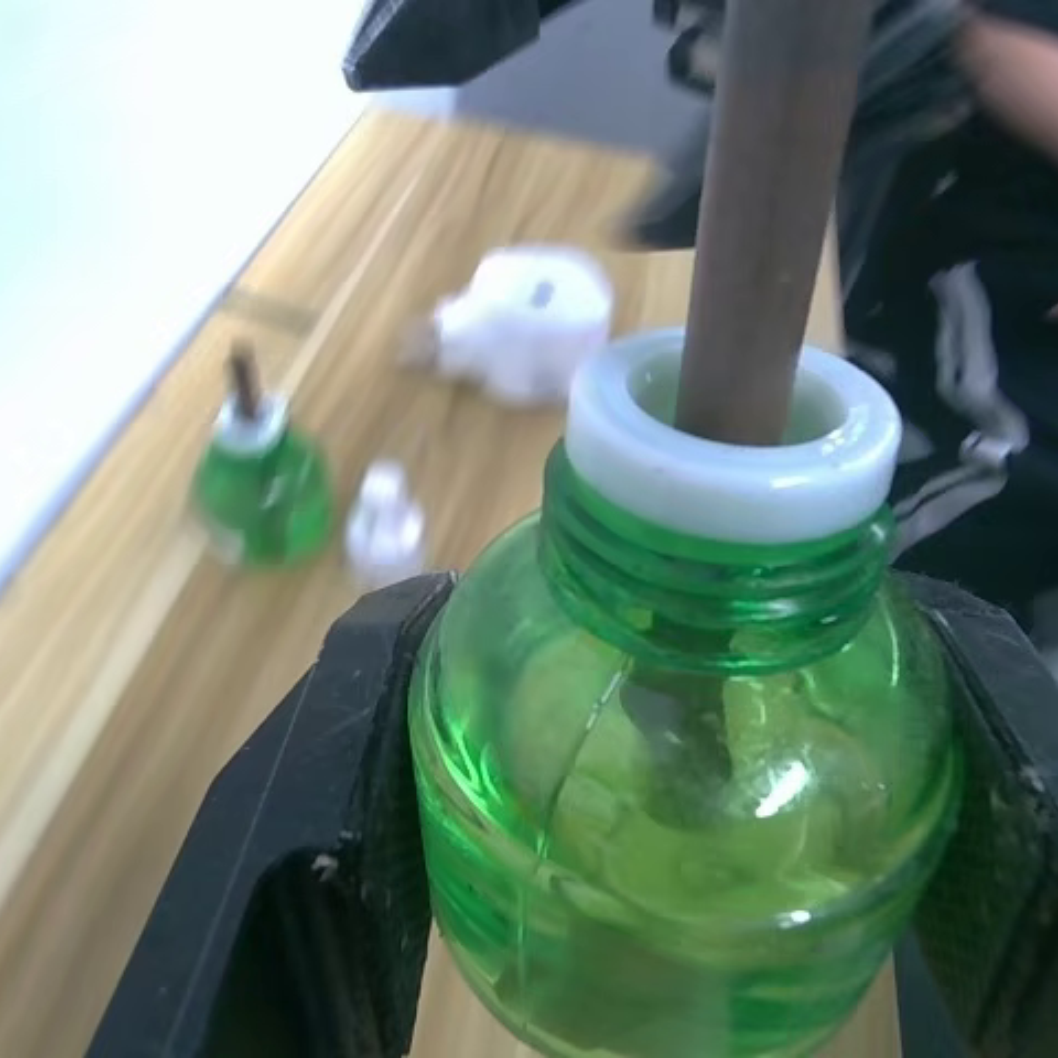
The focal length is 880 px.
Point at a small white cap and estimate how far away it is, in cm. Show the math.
Pixel: (384, 514)
Edges: (347, 526), (424, 521)
Size in pixels = sqrt((424 - 347)^2 + (526 - 521)^2) = 77 px
Actual size: about 2.5 cm
Depth = focal length * actual size / size in pixels = 880 * 2.5 / 77 = 28.6 cm
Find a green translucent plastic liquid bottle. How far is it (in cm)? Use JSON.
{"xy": [686, 816], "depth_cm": 6.1}
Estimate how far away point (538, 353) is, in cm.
34.7
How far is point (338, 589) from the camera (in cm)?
29.8
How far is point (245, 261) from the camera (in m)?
0.41
